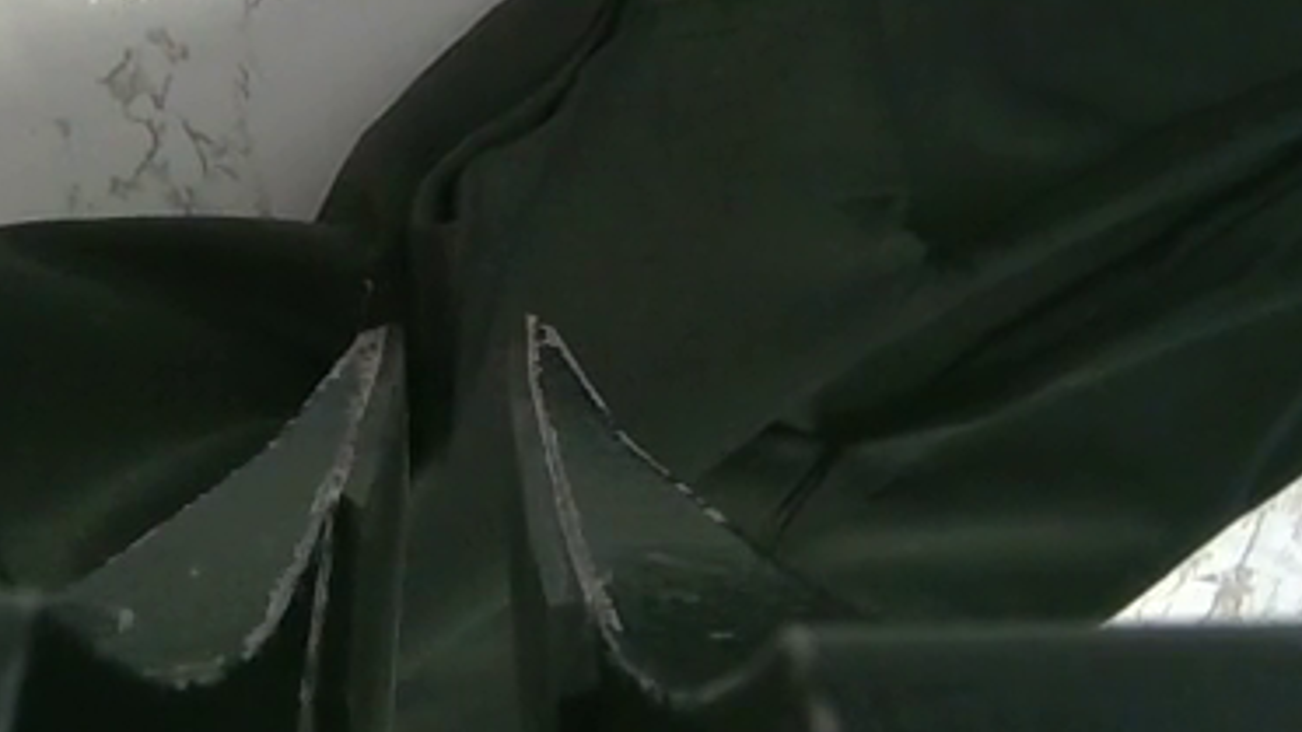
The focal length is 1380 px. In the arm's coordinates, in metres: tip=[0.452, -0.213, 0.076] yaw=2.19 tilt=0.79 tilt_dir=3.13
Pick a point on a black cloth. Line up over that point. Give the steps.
Black cloth: pixel (999, 155)
Going straight down, the gripper lands at: (264, 233)
Gap right in the image ≈ 0.162 m
Gap up in the image ≈ -0.012 m (as if seen from straight overhead; perspective puts the point's pixel above the landing spot)
Image right, in the arm's axes = (cos(yaw), sin(yaw)) = (cos(2.19), sin(2.19)) = (-0.580, 0.814)
Image up, in the arm's axes = (-sin(yaw), cos(yaw)) = (-0.814, -0.580)
Move = gap right × image right + gap up × image up = 0.162 × (-0.580, 0.814) + (-0.012) × (-0.814, -0.580) = (-0.084, 0.139) m
New position = tip + move = (0.452, -0.213) + (-0.084, 0.139) = (0.368, -0.074) m
Distance to move = √((-0.084)² + 0.139²) = 0.162 m
Already lined up (within 0.02 m)? 0.162 ≥ 0.02, so no
